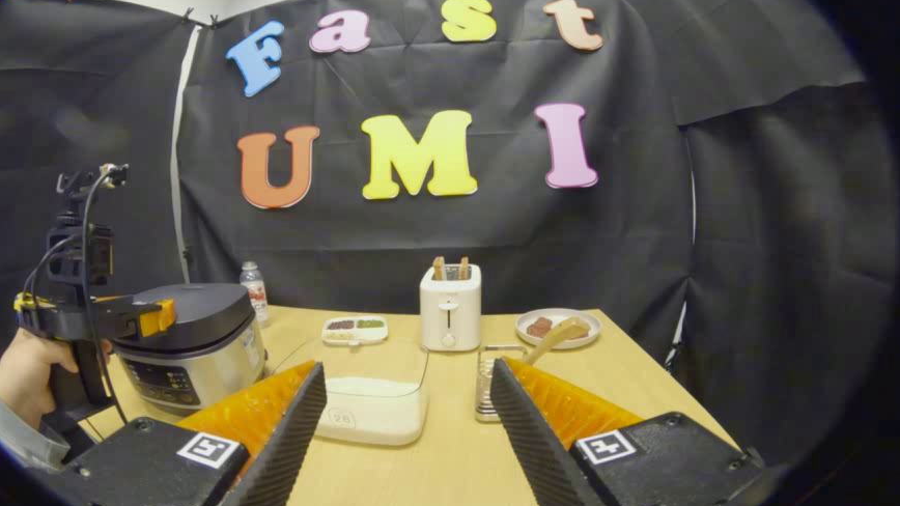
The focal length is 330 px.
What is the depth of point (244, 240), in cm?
111.0
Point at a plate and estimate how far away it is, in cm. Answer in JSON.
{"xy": [556, 313], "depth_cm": 78.5}
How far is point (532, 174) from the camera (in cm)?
93.8
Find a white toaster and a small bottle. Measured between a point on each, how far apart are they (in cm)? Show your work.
White toaster: at (450, 298), depth: about 65.0 cm
Small bottle: at (252, 279), depth: about 79.9 cm
Gap in the image plane: about 48.7 cm
Depth gap = 79.9 - 65.0 = 14.9 cm
Straight-line distance = sqrt(gap in the image plane^2 + depth gap^2) = sqrt(48.7^2 + 14.9^2) = 50.9 cm
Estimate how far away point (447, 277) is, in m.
0.759
